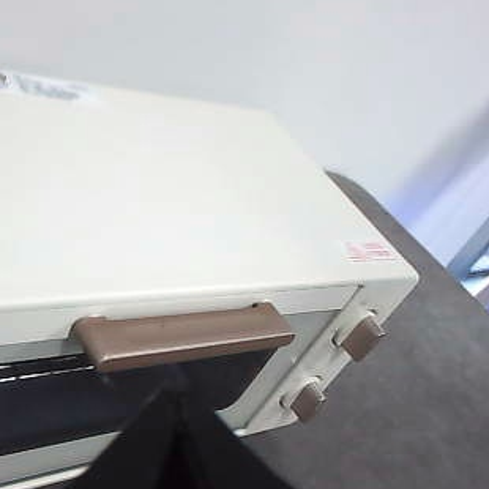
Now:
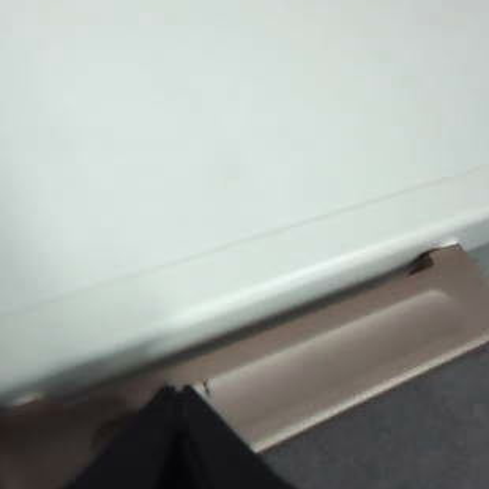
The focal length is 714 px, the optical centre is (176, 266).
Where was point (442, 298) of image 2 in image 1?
[261, 316]
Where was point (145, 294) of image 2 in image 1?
[141, 282]
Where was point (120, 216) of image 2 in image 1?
[131, 257]
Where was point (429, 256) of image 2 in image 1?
[258, 304]
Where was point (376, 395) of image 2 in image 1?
[231, 344]
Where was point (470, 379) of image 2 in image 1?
[309, 462]
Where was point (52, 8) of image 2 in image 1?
[101, 186]
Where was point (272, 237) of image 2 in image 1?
[189, 274]
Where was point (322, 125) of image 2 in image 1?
[211, 242]
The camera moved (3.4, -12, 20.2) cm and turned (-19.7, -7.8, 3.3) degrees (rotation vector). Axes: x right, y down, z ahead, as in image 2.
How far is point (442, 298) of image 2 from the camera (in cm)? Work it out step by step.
In image 1: (261, 316)
Lens distortion: small
Corrected for the turn = (261, 316) rotated by (19.7, 7.8, -3.3) degrees = (364, 55)
Disparity in y = 55 - 298 = -243 px
Pixels from centre = 55 - 266 = -211 px
Depth = (focal length * move down - pixels from centre * move ahead) / disparity = (714 * (-12) - (-211) * 20.2) / (-243) = (-8568 - (-4262.2)) / (-243) = -4305.8 / (-243) = 17.7 cm
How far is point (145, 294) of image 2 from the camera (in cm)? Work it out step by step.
In image 1: (141, 282)
Lens distortion: small
Corrected for the turn = (141, 282) rotated by (19.7, 7.8, -3.3) degrees = (234, 27)
Disparity in y = 27 - 294 = -267 px
Pixels from centre = 27 - 266 = -239 px
Depth = (focal length * move down - pixels from centre * move ahead) / disparity = (714 * (-12) - (-239) * 20.2) / (-267) = (-8568 - (-4827.8)) / (-267) = -3740.2 / (-267) = 14.0 cm
